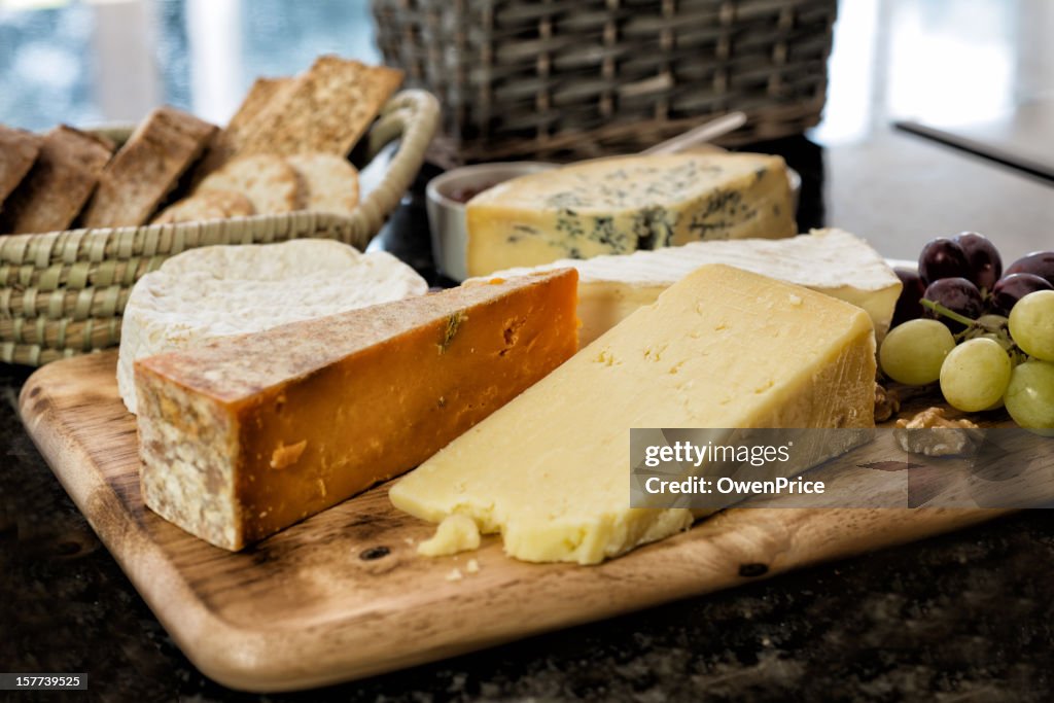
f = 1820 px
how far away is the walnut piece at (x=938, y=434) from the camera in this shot About 52.2 cm
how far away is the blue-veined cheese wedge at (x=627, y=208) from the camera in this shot About 64.9 cm
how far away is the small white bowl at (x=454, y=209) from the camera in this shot About 68.0 cm
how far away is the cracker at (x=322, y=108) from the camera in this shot About 71.5 cm
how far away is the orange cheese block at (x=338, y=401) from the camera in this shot About 49.4 cm
